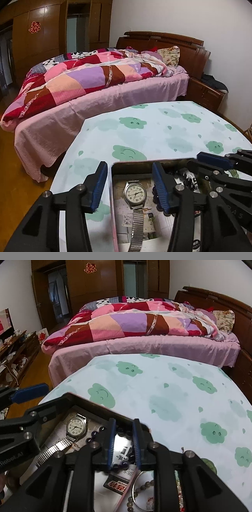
From the viewpoint of this photo, the wooden nightstand at 205,93 is 126 cm away.
Looking through the camera, the surface at 164,37 is about 157 cm away.
The camera is separated from the silver wristwatch at 135,194 by 16 cm.
The patchwork quilt at 89,77 is at a depth of 73 cm.
Looking through the camera, the surface at 153,105 is about 37 cm away.
Seen from the camera, the surface at 104,233 lies at a depth of 11 cm.
